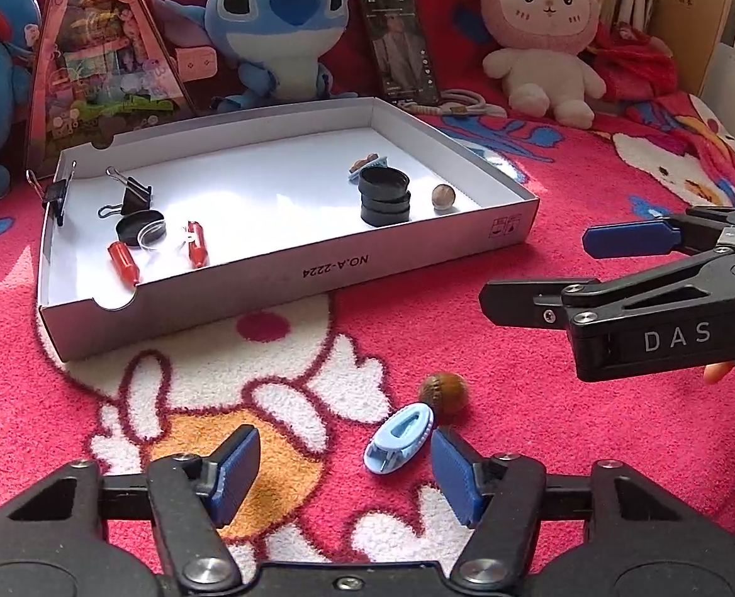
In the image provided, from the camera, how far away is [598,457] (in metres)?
0.18

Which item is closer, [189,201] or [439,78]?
[189,201]

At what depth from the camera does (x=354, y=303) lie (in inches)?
9.77

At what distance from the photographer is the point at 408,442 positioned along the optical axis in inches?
6.70

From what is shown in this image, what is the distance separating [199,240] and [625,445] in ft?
0.83

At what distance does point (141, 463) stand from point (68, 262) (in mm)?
152

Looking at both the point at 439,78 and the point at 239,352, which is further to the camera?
the point at 439,78

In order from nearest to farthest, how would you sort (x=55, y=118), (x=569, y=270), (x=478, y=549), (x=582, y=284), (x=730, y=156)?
1. (x=478, y=549)
2. (x=582, y=284)
3. (x=569, y=270)
4. (x=55, y=118)
5. (x=730, y=156)

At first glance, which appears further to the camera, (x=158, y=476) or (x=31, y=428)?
(x=31, y=428)

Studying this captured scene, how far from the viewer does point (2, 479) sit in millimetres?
141

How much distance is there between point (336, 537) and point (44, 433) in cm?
13.2

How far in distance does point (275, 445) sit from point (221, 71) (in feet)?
1.29

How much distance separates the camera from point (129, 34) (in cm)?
34.0

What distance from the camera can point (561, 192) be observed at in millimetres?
390

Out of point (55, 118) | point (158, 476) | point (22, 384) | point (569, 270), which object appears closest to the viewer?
point (158, 476)

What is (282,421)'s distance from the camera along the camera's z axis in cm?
18.6

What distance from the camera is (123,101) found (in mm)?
370

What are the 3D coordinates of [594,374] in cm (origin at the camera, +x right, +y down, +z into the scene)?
(6.4, 2.1, 12.0)

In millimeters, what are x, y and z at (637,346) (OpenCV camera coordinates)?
(74, 12, 113)

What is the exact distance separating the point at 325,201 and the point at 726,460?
303 mm

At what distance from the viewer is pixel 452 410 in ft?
0.64

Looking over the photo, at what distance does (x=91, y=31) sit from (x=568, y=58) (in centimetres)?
57.3

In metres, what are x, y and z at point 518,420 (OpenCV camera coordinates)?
(0.069, 0.054, 0.200)
